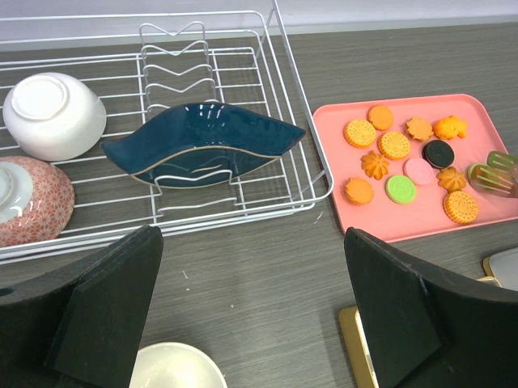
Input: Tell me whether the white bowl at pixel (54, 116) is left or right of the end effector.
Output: left
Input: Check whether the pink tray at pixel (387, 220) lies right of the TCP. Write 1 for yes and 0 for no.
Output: 1
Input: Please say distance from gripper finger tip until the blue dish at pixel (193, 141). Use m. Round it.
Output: 0.17
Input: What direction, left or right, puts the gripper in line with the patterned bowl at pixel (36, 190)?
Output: left
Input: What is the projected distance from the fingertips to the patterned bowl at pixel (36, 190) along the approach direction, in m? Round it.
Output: 0.13
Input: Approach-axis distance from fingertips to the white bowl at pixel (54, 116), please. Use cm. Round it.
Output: 21
